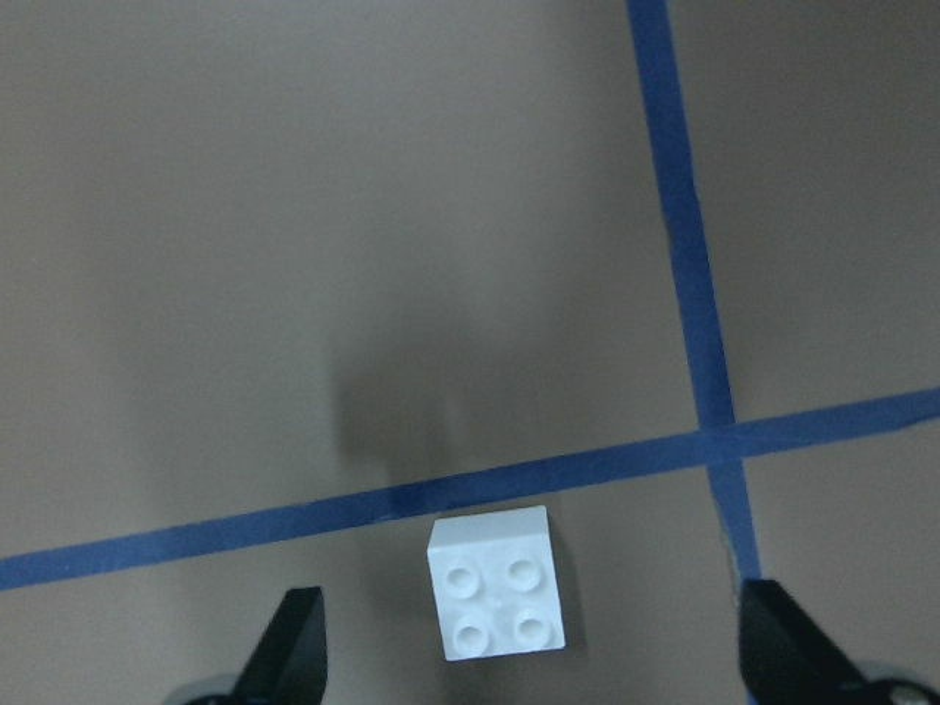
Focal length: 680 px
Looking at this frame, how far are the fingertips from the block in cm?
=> It measures 1.5 cm.
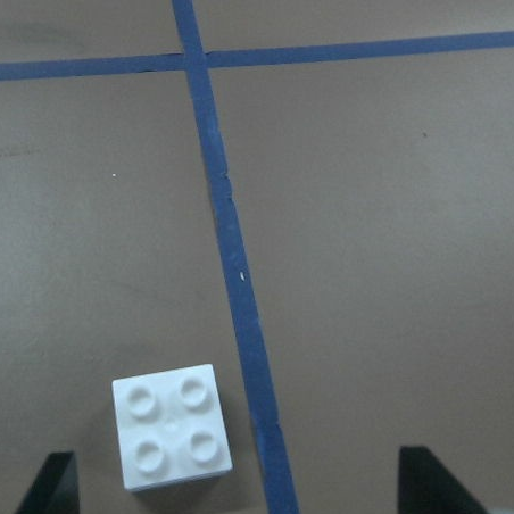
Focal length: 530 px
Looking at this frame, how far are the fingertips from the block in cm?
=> It measures 2.2 cm.
